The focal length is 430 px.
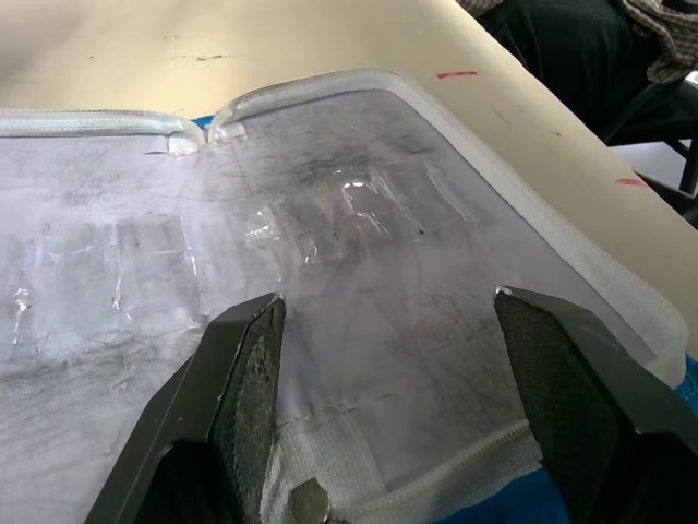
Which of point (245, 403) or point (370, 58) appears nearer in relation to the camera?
point (245, 403)

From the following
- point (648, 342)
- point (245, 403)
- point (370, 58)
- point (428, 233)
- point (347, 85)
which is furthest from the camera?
point (370, 58)

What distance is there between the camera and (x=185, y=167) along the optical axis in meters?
0.140

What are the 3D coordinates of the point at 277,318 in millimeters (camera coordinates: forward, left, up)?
(90, 15, -12)

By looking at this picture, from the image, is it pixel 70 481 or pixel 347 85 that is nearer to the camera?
pixel 70 481

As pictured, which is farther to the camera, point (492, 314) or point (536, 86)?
point (536, 86)

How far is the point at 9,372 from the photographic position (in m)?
0.089

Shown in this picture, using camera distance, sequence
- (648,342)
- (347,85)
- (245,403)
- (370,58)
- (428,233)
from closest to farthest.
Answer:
1. (245,403)
2. (648,342)
3. (428,233)
4. (347,85)
5. (370,58)

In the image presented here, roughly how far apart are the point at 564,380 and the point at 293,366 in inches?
2.10

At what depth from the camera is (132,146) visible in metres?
0.146

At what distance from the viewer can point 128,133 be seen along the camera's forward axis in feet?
0.496

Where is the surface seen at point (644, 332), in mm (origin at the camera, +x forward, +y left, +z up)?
(99, -69, -16)

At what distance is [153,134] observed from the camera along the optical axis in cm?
15.2

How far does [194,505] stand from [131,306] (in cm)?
5.7

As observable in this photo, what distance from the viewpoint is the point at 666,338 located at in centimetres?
9.7

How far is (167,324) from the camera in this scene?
0.319ft

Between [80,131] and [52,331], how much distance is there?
8.5cm

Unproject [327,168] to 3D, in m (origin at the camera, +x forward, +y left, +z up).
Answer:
(0.140, 0.007, 0.030)

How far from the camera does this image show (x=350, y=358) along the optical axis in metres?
0.096

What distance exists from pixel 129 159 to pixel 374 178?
8.1 centimetres

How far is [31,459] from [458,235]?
108 mm

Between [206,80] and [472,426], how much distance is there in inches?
7.44

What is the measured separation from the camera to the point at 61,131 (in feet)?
0.480
